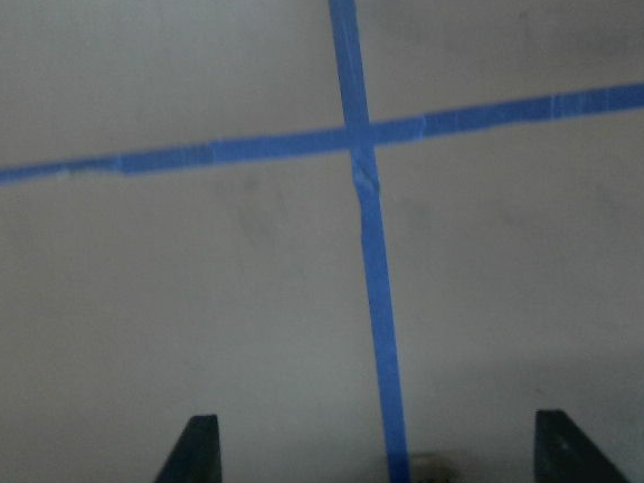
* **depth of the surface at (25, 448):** 10.6 inches
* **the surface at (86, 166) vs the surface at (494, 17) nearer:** The surface at (494, 17)
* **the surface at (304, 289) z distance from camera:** 9.2 inches
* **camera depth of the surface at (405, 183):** 8.6 inches
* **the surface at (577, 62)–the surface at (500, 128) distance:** 1.5 inches
